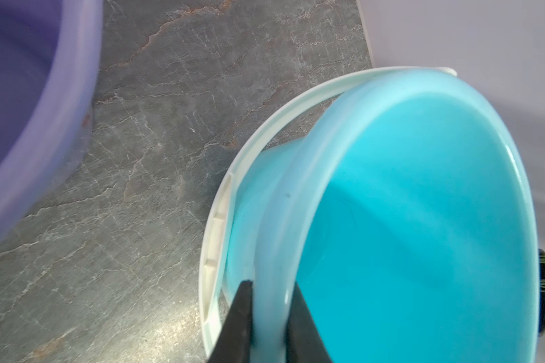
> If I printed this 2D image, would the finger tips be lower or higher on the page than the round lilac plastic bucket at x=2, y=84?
lower
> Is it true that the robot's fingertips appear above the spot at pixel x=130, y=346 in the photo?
yes
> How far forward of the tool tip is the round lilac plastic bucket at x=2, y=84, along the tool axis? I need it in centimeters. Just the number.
13.3
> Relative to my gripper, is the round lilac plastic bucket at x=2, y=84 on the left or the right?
left
